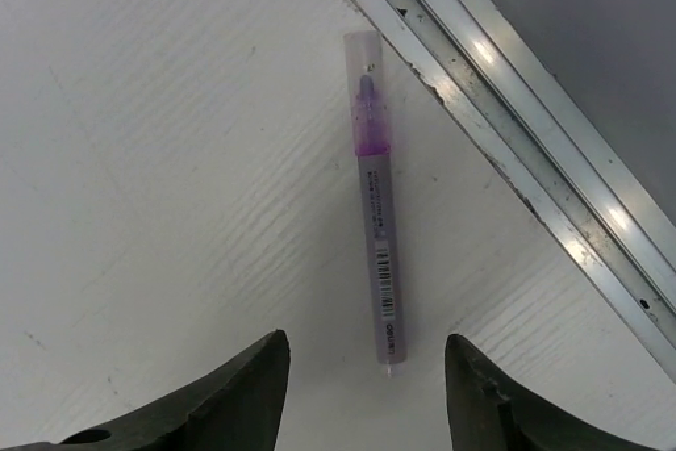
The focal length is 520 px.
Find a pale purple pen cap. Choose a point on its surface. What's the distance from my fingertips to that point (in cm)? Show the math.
Where the fingertips would meet: pixel (365, 347), depth ≈ 14.9 cm
Pale purple pen cap: pixel (364, 65), depth ≈ 17.1 cm
Ahead = object depth - fingertip depth = 17.1 - 14.9 = 2.2 cm
Right of the fingertips ≈ -0.1 cm
Down from the fingertips ≈ -9.2 cm
Total distance = √(ahead² + right² + down²) = √(2.2² + (-0.1)² + (-9.2)²) = 9.5 cm
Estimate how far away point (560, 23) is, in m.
0.175
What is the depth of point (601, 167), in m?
0.190
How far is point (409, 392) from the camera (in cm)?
20.3
